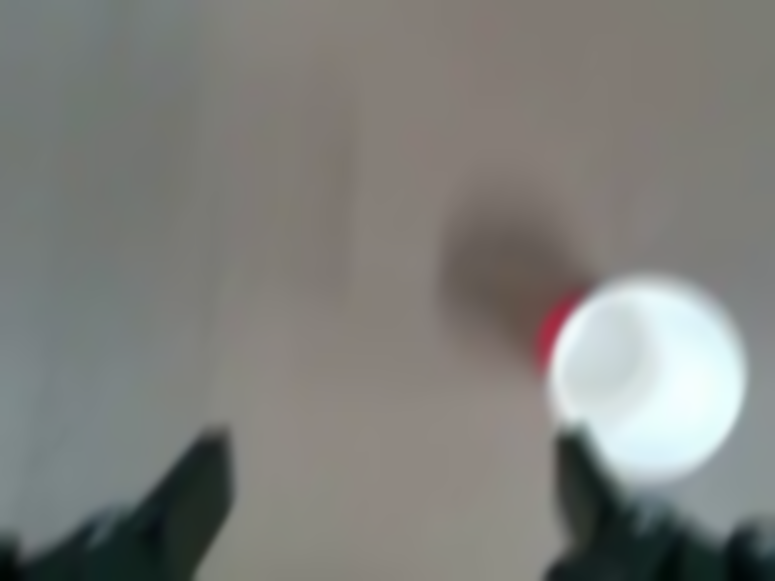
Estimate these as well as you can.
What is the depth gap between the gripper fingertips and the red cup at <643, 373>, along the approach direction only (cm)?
Estimated 11.8 cm.
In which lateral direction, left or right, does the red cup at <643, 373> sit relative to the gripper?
Going by the photo, right.
